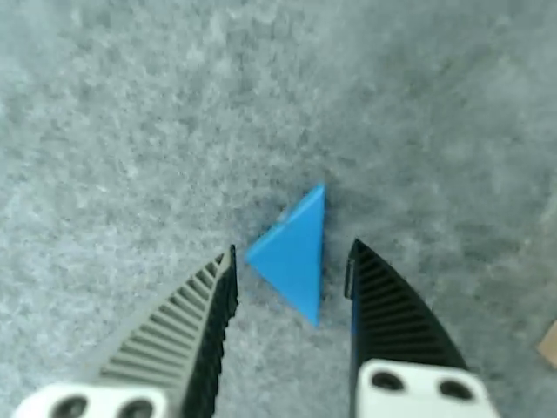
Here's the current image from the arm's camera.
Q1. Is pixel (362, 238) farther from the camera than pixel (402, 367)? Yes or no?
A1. yes

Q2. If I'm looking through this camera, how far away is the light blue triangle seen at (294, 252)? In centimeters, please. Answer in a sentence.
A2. The estimated depth of the light blue triangle seen at (294, 252) from the camera is 12.5 cm.

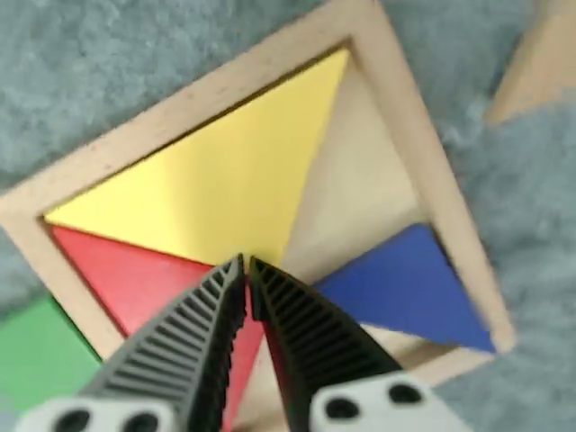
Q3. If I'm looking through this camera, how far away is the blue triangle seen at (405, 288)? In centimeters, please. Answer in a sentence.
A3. The estimated depth of the blue triangle seen at (405, 288) from the camera is 12.9 cm.

